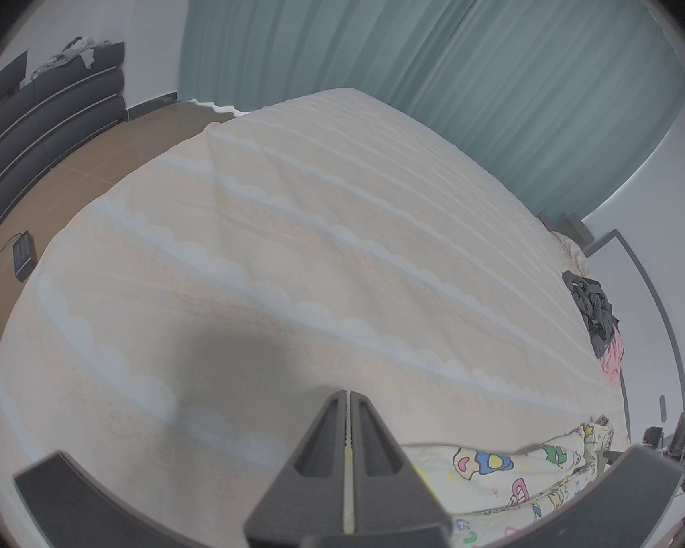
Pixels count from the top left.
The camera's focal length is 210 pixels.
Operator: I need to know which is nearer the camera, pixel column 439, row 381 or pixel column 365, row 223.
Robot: pixel column 439, row 381
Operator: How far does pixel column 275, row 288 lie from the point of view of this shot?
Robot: 12.5 cm
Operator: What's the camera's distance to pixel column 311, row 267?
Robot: 14.4 cm
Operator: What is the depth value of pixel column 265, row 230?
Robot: 14.7 cm
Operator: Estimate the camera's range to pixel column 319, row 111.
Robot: 36.5 cm
